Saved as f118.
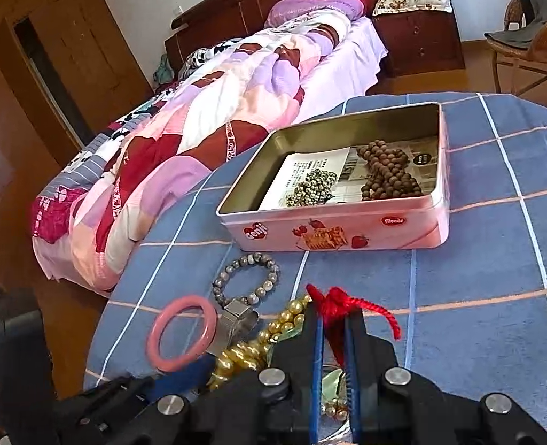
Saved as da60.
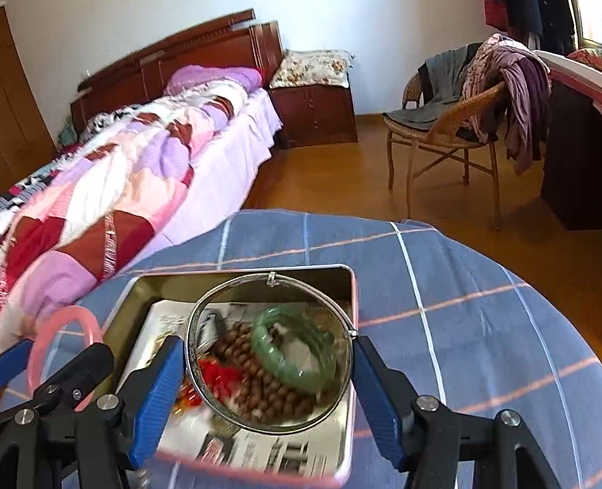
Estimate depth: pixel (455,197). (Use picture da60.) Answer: Around 131.7 cm.
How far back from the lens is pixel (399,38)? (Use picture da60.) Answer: Around 175.0 cm.
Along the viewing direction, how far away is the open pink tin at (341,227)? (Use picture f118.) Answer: Around 24.1 cm.
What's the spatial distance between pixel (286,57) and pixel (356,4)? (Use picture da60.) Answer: Around 67.2 cm.
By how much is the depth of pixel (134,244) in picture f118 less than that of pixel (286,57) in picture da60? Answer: 100.0 cm.
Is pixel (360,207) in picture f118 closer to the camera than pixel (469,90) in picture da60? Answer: Yes.
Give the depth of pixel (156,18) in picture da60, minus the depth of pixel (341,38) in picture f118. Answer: 32.2 cm.
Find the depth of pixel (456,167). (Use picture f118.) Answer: Around 26.4 cm.
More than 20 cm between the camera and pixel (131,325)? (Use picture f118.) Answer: Yes.
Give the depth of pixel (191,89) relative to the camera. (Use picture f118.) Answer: Around 121.7 cm.
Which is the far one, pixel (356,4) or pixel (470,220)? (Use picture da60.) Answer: Pixel (356,4).
